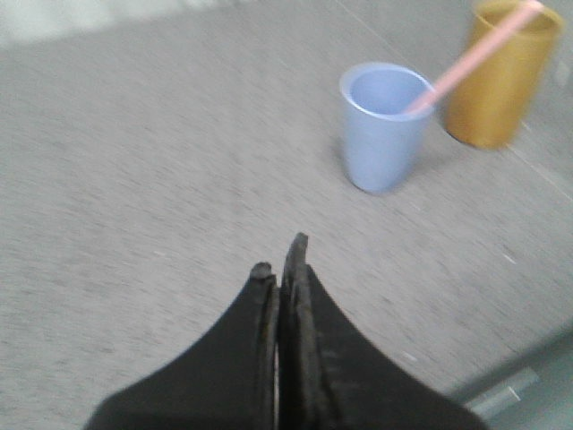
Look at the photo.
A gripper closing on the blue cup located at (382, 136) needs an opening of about 7 centimetres.
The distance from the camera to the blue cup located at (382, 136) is 38 centimetres.
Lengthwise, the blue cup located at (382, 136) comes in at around 12 centimetres.
